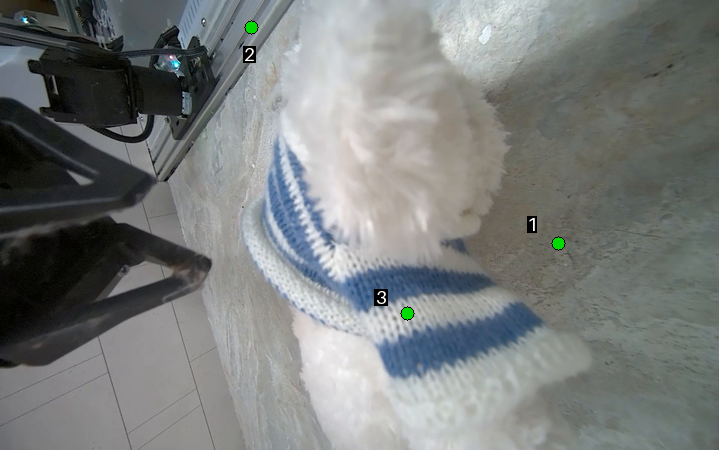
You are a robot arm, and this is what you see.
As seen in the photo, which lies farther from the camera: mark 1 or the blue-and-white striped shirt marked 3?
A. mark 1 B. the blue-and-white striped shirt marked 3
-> A
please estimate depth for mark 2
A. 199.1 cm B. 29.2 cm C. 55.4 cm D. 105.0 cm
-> B
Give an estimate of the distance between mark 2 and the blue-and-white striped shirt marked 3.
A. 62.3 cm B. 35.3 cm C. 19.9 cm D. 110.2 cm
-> B
